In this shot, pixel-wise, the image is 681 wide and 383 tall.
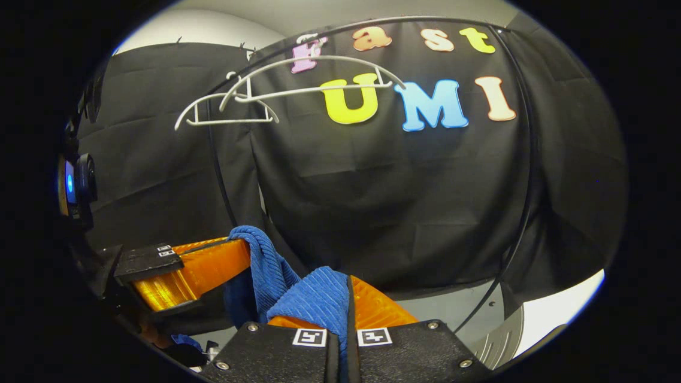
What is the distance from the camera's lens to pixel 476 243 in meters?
0.77

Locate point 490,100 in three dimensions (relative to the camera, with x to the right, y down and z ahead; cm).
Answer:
(73.0, -50.5, 60.8)

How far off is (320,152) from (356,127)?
0.748ft

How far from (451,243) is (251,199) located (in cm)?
108.6

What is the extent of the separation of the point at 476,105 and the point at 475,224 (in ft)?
2.18

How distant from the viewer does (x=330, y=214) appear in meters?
0.97

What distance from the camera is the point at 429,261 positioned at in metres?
0.85

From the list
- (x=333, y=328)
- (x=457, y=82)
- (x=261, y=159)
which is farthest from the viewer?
(x=261, y=159)

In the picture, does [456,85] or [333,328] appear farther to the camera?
[456,85]

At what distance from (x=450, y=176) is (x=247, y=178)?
1.03 metres

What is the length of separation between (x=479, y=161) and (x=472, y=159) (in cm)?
3.8

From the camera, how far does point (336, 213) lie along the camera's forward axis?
3.136ft

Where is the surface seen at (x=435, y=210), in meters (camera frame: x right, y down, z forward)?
(0.444, 0.101, 0.820)

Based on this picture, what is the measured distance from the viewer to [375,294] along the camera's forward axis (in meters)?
0.11

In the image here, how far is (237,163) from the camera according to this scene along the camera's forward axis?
35.91 inches

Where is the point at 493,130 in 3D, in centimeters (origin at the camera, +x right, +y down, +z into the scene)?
(72.7, -32.9, 65.2)

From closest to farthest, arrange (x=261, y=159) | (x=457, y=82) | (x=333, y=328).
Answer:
(x=333, y=328), (x=457, y=82), (x=261, y=159)

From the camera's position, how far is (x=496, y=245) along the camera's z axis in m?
0.73

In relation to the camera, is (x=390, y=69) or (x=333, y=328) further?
(x=390, y=69)

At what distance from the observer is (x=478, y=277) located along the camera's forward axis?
79.3 cm

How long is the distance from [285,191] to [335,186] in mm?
285

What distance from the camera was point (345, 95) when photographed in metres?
0.86

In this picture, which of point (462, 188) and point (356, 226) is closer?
point (462, 188)
